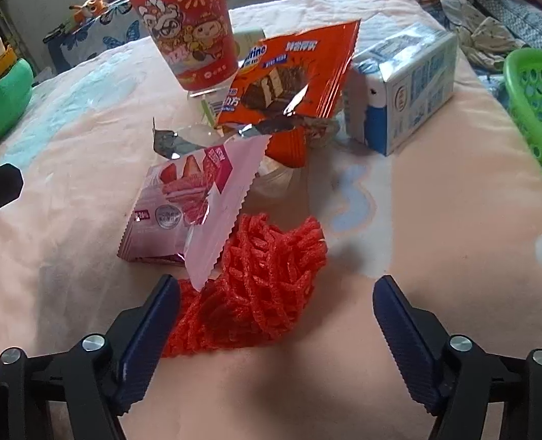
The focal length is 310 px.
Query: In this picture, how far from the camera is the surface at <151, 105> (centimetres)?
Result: 33.8 cm
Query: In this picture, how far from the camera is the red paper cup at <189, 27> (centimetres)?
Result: 19.0 cm
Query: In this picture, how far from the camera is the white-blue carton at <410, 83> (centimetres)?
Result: 17.5 cm
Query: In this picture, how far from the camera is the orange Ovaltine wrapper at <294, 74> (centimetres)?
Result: 16.9 cm
